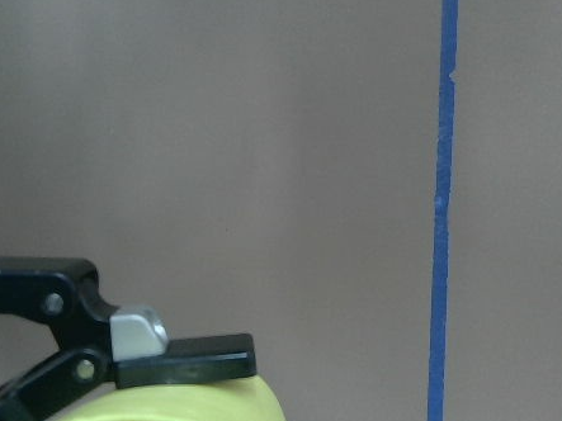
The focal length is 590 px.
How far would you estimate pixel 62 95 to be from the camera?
0.484 m

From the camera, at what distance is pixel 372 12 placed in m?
0.394

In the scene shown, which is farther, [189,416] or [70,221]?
[70,221]

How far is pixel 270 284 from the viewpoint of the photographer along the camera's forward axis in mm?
436

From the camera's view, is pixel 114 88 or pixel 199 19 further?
pixel 114 88

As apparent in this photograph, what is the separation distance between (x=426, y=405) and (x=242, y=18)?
30.2cm

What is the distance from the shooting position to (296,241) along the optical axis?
0.426m

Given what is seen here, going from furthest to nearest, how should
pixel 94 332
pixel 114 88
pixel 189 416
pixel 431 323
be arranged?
pixel 114 88 → pixel 431 323 → pixel 94 332 → pixel 189 416

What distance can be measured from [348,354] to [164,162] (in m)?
0.201

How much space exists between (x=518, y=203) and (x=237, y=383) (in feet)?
0.816

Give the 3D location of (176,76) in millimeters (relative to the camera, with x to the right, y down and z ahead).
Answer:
(-80, -103, 446)

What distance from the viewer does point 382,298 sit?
0.409 meters

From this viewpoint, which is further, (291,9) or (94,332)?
(291,9)

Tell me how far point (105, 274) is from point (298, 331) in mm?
171

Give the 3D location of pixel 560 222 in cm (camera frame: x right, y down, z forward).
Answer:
(17.2, 0.7, 36.8)

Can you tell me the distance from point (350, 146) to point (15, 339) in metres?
0.350

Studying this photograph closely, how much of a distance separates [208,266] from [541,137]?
0.815 ft

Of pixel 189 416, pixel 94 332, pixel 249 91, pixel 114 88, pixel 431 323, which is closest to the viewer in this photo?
pixel 189 416

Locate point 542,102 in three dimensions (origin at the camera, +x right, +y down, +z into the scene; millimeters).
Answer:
(161, -67, 365)

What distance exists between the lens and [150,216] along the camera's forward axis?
1.526ft

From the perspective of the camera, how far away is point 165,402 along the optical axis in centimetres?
16.6

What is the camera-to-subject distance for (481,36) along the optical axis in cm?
37.3

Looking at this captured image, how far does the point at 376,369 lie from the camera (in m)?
0.415
